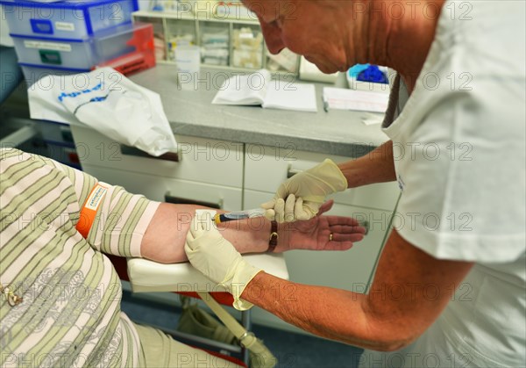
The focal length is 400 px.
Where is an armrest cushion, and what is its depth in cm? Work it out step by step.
Location: (190, 275)
Opposite edges: (131, 280), (285, 266)
Span in the image = sqrt((285 - 131)**2 + (280 - 266)**2) = 155 px
Real span ~ 30.9 cm
Distance from the camera = focal length * real span / span in the image = 400 * 30.9 / 155 = 79.7 cm
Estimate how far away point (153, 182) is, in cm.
117.9
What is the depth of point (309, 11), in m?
0.593
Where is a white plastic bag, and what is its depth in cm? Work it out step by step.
Location: (105, 108)
Opposite edges: (31, 85), (170, 129)
Span in the image = sqrt((170 - 31)**2 + (129 - 85)**2) = 146 px
Real span ~ 36.9 cm
Distance from the camera = focal length * real span / span in the image = 400 * 36.9 / 146 = 101.1 cm
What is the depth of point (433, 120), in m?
0.548
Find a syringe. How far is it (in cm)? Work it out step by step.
Location: (238, 215)
Opposite edges: (214, 219), (264, 211)
Span in the image = sqrt((264 - 214)**2 + (219 - 211)**2) = 51 px
Real span ~ 11.2 cm
Distance from the camera = focal length * real span / span in the image = 400 * 11.2 / 51 = 87.8 cm
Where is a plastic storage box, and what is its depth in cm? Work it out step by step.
Location: (81, 48)
Opposite edges: (18, 55), (152, 38)
Span in the image = sqrt((152 - 18)**2 + (55 - 38)**2) = 135 px
Real span ~ 39.8 cm
Distance from the camera = focal length * real span / span in the image = 400 * 39.8 / 135 = 117.9 cm
